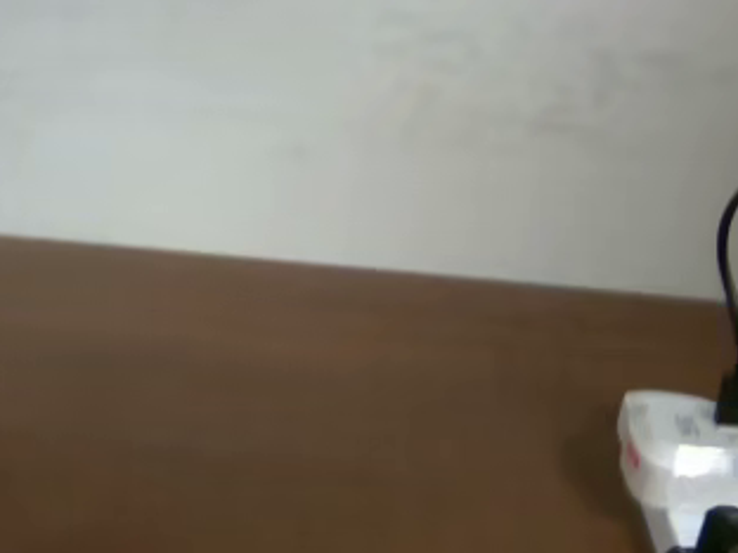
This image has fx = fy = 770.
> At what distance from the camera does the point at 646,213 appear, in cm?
62.1 cm.
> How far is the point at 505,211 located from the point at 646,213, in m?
0.111 m.
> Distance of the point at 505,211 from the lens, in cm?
62.8 cm.
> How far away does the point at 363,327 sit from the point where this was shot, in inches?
22.2 in.
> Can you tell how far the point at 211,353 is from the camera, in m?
0.518 m.
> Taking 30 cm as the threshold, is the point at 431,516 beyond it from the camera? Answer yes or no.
Yes.
